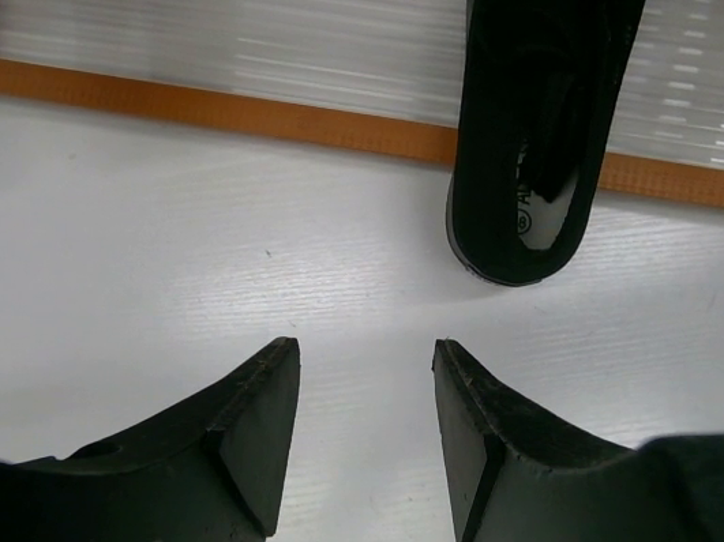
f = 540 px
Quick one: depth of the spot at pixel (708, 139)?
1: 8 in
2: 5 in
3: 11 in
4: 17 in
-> 3
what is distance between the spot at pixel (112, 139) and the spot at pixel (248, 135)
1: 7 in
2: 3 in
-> 2
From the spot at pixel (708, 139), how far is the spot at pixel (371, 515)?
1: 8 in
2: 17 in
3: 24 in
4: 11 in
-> 4
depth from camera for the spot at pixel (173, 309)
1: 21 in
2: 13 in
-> 2
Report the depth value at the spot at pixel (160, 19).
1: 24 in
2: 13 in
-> 2
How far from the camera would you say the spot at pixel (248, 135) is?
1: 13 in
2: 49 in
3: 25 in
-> 1
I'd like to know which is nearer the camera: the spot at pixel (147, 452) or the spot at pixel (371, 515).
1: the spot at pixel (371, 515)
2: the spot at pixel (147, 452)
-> 2
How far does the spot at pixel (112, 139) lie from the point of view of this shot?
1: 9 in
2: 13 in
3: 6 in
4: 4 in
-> 2
